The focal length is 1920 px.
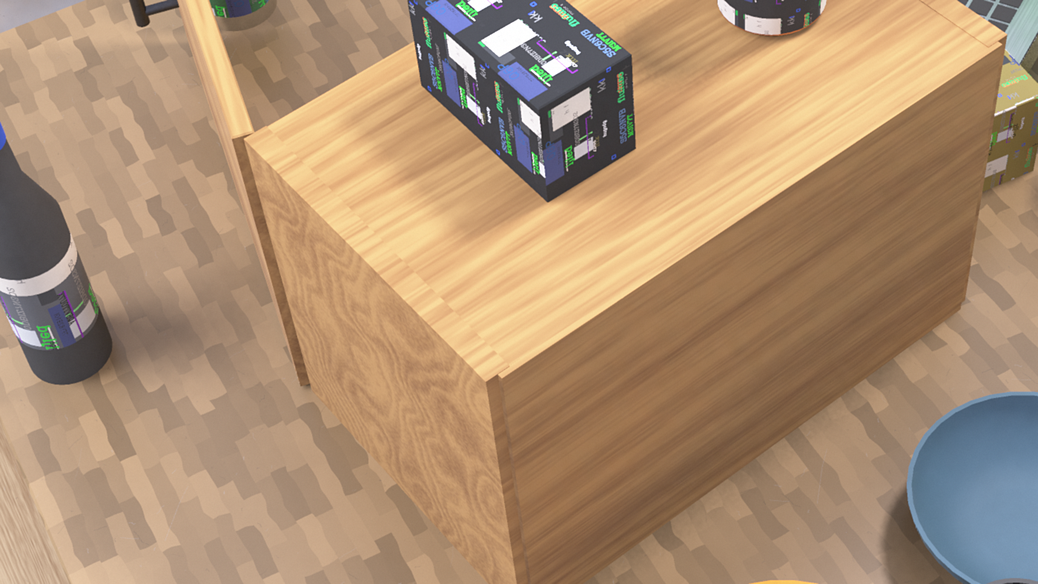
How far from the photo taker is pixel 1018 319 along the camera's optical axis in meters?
1.315

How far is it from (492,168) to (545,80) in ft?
0.275

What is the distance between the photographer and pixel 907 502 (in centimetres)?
122.9

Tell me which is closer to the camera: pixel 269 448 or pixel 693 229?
pixel 693 229

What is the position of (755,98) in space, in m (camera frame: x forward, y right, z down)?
(1.120, 0.138, -0.113)

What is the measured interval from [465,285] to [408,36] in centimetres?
54.0

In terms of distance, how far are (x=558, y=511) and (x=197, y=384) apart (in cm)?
32.7

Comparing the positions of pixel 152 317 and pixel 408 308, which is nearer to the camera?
pixel 408 308

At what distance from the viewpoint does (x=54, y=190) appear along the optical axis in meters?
1.465

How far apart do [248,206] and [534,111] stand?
286 millimetres

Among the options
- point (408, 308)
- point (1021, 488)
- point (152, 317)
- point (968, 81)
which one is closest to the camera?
point (408, 308)

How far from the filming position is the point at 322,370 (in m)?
1.270

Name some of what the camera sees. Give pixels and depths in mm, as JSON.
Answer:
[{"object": "box", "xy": [529, 84], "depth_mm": 1034}]

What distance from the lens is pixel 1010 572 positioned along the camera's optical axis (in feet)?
3.890

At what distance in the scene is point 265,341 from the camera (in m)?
1.355

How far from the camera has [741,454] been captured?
48.93 inches

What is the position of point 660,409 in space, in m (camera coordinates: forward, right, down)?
(1.136, 0.084, 0.070)

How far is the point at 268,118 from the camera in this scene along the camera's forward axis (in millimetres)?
1497
